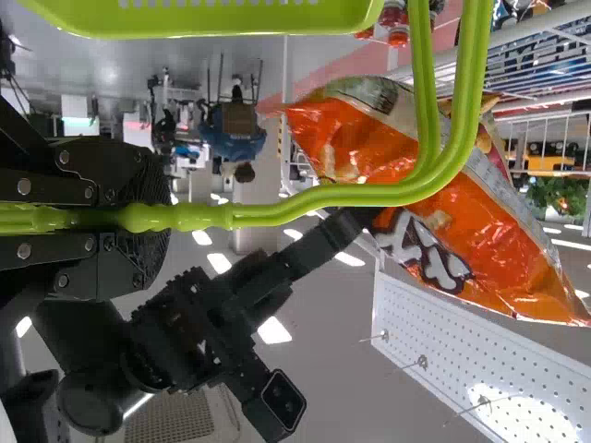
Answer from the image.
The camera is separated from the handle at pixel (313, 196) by 14 cm.
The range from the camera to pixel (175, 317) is 25 cm.
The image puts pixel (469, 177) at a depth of 22 cm.
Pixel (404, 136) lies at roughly 21 cm from the camera.
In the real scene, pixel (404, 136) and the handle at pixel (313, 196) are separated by 10 cm, point to point.
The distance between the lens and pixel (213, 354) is 24 cm.
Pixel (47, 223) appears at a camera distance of 13 cm.
